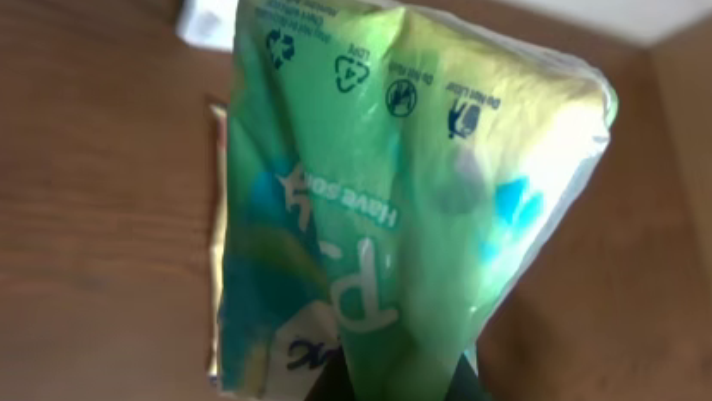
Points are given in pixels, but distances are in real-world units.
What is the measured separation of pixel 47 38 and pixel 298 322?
428 millimetres

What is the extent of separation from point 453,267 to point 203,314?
411 mm

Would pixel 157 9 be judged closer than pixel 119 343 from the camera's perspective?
No

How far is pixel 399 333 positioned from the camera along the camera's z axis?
0.251ft

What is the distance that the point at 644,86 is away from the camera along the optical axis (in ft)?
3.14

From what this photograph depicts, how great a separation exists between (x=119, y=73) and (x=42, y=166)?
0.10 metres

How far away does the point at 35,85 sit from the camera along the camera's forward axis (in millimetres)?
425

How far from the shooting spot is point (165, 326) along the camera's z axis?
43.7 centimetres

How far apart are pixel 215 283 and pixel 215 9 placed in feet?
0.73

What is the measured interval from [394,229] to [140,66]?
0.45m

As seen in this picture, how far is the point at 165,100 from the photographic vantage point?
47.8 cm

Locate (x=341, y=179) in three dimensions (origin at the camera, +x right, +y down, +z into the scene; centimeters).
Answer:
(-0.2, -0.3, 7.9)

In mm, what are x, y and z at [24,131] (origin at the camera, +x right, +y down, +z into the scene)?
(-239, -50, 415)

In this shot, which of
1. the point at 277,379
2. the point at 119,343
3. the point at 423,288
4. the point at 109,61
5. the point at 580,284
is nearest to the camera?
the point at 423,288

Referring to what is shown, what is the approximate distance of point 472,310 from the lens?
2.92 inches

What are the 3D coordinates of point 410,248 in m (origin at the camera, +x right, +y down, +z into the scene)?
(0.007, 0.006, 0.076)

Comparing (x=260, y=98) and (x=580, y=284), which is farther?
(x=580, y=284)

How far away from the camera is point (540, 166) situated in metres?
0.07

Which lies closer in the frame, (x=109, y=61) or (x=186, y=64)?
(x=109, y=61)

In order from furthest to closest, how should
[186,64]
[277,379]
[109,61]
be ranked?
[186,64]
[109,61]
[277,379]

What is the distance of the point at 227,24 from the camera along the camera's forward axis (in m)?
0.47

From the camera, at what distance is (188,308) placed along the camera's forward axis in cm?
44.9

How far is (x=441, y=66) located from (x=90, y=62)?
44.8 centimetres
